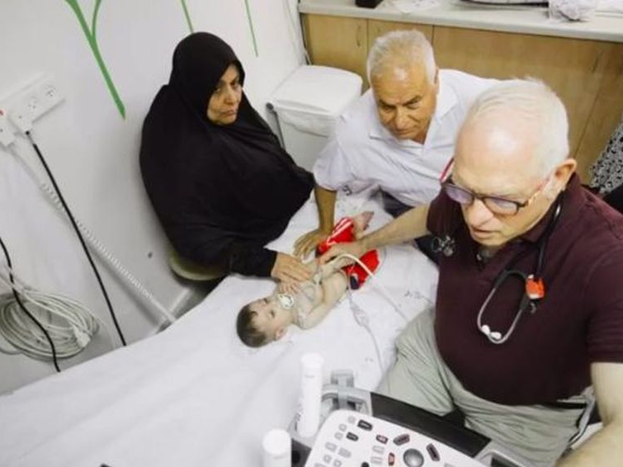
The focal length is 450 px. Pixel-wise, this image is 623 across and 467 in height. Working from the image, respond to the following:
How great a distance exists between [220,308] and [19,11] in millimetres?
994

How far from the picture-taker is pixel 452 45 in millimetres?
2278

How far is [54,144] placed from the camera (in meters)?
1.35

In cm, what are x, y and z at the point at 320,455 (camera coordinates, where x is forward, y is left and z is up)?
(85, -2, -42)

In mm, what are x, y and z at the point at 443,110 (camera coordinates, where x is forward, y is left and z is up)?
(1479, -441, 408)

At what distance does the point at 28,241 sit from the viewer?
133cm

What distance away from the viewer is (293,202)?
6.23 ft

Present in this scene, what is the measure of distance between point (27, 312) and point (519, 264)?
134 cm

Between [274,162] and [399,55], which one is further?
[274,162]

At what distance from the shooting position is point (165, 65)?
170 centimetres

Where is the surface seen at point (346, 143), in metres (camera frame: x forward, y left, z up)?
(1.62, -0.13, 0.33)

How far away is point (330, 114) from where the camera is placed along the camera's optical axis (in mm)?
2207

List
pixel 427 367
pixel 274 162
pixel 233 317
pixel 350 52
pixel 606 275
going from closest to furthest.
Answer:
pixel 606 275 < pixel 427 367 < pixel 233 317 < pixel 274 162 < pixel 350 52

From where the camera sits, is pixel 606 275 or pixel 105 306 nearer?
pixel 606 275

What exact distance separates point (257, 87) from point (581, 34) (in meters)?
1.51

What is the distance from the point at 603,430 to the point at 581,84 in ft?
6.31

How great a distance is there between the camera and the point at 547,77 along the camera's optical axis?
2168 mm

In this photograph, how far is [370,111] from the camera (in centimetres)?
159

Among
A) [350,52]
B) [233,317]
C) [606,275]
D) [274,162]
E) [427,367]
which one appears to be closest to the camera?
[606,275]

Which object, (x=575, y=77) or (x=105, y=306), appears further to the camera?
(x=575, y=77)

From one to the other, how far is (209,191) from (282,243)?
1.17 feet

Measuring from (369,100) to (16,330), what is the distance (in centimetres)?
134

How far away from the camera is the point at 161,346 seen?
4.55 ft
